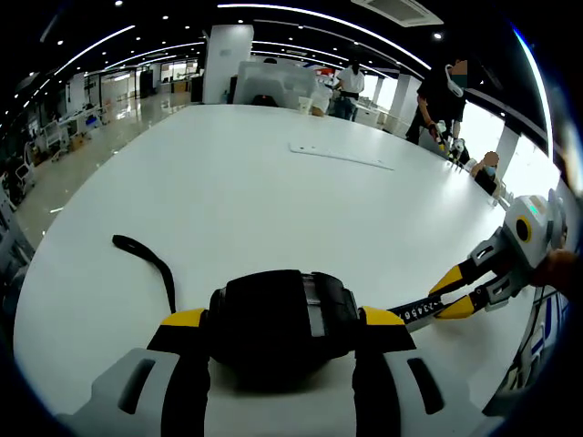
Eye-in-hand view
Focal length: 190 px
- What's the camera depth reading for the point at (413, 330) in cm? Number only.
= 15.1
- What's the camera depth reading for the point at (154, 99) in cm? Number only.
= 332.0
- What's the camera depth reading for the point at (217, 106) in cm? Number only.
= 77.9
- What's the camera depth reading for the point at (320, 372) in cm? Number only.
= 12.3
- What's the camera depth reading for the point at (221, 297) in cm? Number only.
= 8.7
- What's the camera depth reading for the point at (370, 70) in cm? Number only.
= 463.3
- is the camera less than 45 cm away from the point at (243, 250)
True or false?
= true
